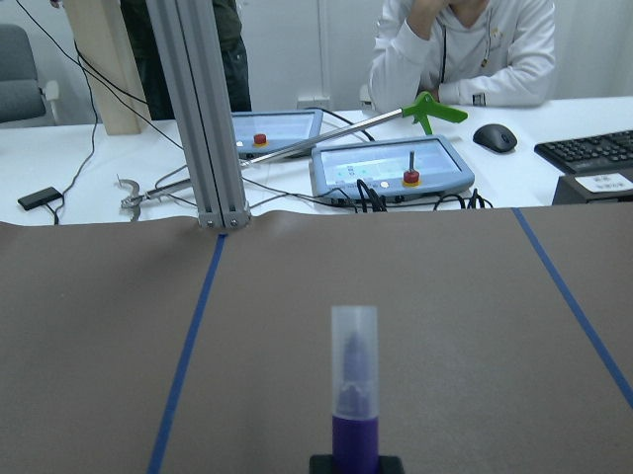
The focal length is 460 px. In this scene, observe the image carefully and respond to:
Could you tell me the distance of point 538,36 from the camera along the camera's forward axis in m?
1.19

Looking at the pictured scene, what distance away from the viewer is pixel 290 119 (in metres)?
1.17

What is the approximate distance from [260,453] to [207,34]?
1.358ft

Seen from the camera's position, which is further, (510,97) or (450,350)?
(510,97)

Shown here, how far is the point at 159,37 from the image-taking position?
1.586ft

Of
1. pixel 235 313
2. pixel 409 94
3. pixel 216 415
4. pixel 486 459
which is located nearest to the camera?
pixel 486 459

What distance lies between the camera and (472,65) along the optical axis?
1.29m

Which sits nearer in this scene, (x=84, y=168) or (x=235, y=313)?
(x=235, y=313)

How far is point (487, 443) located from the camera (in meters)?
0.36

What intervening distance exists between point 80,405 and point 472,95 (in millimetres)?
1171

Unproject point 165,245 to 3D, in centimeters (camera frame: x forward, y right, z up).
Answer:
(60.5, -20.0, -1.3)

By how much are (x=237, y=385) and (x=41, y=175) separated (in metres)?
0.89

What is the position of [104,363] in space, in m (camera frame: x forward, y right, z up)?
(0.446, -0.208, -0.126)

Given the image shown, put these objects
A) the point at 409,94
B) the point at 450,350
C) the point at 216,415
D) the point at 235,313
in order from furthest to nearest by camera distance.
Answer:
the point at 409,94, the point at 235,313, the point at 450,350, the point at 216,415

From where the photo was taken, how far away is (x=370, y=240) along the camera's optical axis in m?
0.59

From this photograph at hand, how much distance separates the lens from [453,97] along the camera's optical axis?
1.26 m

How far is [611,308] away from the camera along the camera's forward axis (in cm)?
47.0

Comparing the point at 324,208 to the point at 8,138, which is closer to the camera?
the point at 324,208

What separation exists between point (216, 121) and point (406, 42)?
0.69 meters

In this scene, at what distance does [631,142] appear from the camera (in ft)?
3.17

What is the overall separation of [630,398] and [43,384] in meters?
0.53

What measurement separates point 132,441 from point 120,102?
1.00m

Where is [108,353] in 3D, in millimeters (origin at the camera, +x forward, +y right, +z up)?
(456, -209, -118)
